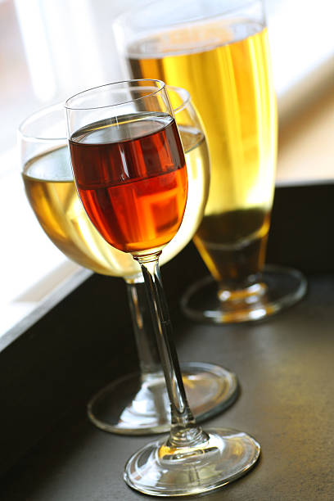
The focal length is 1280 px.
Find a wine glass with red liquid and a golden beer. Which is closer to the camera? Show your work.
Wine glass with red liquid: pixel (141, 227), depth ~ 48.9 cm
Golden beer: pixel (227, 131), depth ~ 63.6 cm
Depths: 48.9 < 63.6
Answer: wine glass with red liquid
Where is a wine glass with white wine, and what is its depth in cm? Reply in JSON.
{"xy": [105, 259], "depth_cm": 56.8}
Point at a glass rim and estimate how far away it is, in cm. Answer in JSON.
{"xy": [61, 106], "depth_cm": 58.0}
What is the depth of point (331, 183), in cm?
66.3
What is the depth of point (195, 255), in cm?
70.2
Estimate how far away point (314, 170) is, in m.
0.82
